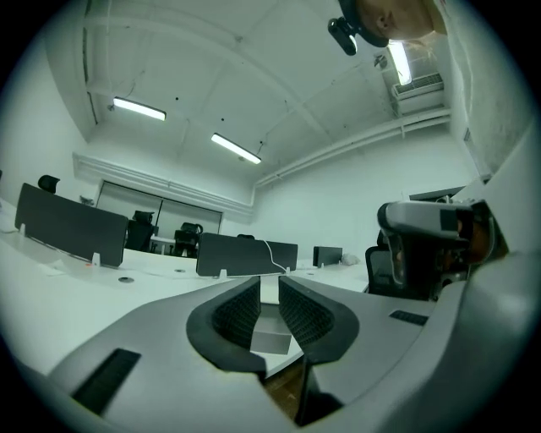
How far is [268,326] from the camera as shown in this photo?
28.3 cm

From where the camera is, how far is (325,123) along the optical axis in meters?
2.23

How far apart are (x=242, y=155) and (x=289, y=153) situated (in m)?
1.34

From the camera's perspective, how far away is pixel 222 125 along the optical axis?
246.6cm

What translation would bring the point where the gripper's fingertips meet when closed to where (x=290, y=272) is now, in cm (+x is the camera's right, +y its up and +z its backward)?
(15.7, -44.1, -91.1)

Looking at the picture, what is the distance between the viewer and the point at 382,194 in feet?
5.72

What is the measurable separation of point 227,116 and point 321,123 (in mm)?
1987

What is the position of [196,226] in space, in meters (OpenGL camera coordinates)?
(-1.285, -0.201, -2.019)

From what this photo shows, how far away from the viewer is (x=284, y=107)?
2031mm

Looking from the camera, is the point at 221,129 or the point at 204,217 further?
the point at 204,217

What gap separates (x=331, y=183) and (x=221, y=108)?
2780 millimetres

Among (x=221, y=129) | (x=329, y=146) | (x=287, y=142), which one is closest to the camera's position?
(x=329, y=146)

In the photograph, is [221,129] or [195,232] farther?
[221,129]

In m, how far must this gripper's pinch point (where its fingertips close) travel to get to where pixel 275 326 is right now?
0.31

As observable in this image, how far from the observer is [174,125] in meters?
2.20

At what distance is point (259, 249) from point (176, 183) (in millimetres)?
2842

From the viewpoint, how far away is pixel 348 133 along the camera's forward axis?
2.31m

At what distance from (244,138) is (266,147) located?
61.2cm

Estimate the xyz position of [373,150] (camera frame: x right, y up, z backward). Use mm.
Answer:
(1999, 1248, -1948)

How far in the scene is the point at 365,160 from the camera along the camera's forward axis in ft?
6.75

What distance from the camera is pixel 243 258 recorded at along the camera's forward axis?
0.76 m

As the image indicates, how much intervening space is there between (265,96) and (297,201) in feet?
7.71

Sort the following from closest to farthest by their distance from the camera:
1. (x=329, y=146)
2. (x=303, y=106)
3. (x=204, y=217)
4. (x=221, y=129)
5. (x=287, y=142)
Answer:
(x=303, y=106) < (x=329, y=146) < (x=221, y=129) < (x=287, y=142) < (x=204, y=217)

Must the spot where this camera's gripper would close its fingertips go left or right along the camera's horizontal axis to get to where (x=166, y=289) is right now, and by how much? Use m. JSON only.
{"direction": "left", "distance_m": 0.412}

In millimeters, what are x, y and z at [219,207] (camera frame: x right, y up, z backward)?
(-1539, 210, -3651)

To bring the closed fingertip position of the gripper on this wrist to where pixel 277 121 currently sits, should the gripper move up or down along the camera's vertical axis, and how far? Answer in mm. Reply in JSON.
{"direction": "up", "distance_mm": 1944}

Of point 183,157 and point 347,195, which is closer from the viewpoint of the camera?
point 347,195
